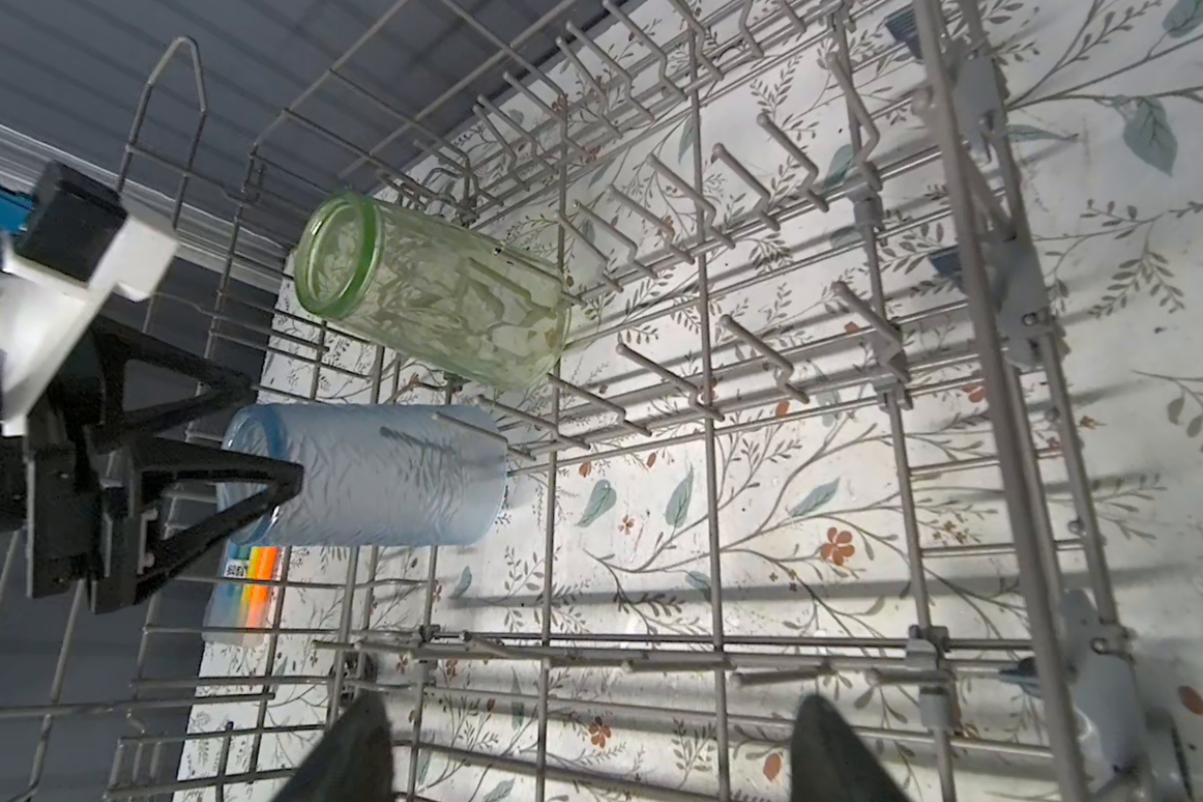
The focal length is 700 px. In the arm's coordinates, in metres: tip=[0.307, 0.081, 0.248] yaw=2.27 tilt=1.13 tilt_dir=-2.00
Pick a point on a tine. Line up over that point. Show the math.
Tine: at (417, 438)
Spot straight below the gripper: (1020, 726)
Gap right in the image: about -0.247 m
Gap up in the image: about 0.136 m
Image right, in the arm's axes = (cos(yaw), sin(yaw)) = (cos(2.27), sin(2.27)) = (-0.644, 0.765)
Image up, in the arm's axes = (-sin(yaw), cos(yaw)) = (-0.765, -0.644)
Move = gap right * image right + gap up * image up = -0.247 * (-0.644, 0.765) + 0.136 * (-0.765, -0.644) = (0.055, -0.277) m
Goal = tip + move = (0.307, 0.081) + (0.055, -0.277) = (0.362, -0.196) m
Distance to move = sqrt(0.055^2 + (-0.277)^2) = 0.282 m
Lined up before moving (within 0.02 m)? 0.282 >= 0.02, so no
